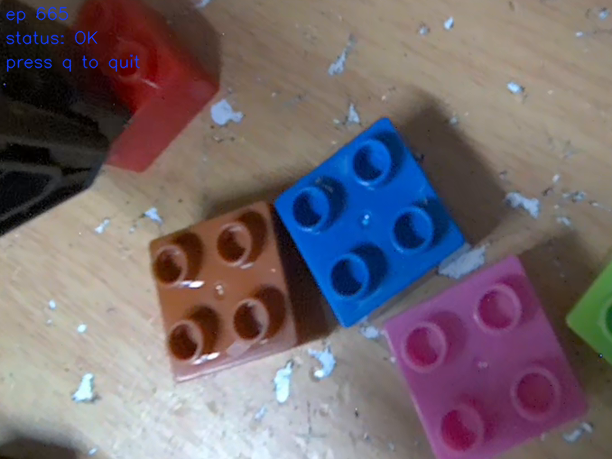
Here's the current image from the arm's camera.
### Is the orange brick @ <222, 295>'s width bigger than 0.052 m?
no

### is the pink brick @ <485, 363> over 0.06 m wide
no

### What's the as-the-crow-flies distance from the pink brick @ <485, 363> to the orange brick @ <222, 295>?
Roughly 0.059 m.

